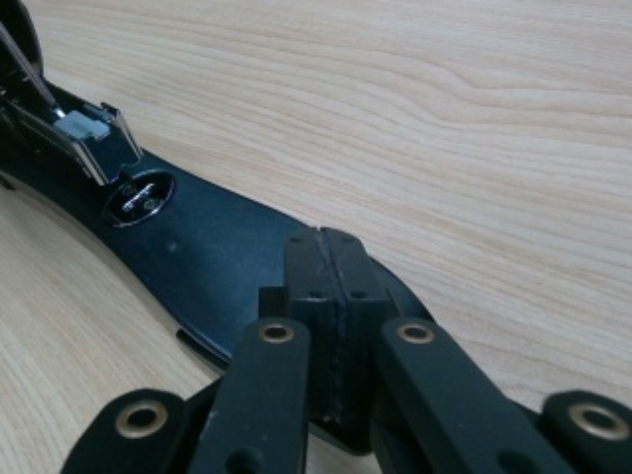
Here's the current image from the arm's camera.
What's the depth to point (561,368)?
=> around 11.0 centimetres
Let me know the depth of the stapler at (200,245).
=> around 12.6 centimetres
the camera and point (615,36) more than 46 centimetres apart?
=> no
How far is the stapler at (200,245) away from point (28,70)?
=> around 10.2 centimetres
